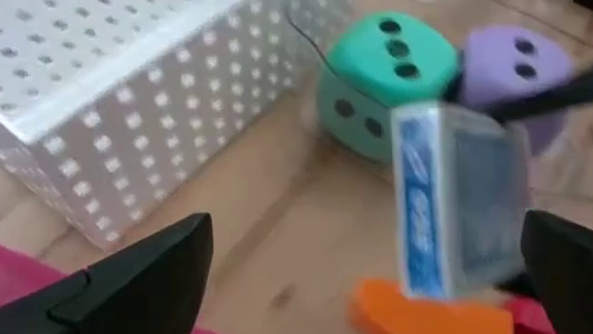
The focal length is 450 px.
The sideways direction that takes the gripper toward the white basket at (96, 38) is left.
direction to move the white basket at (96, 38) to reach the teal die at (391, 69), left or right: right
Horizontal move in the image needed to bring the purple die at (517, 64) to the teal die at (391, 69): left.
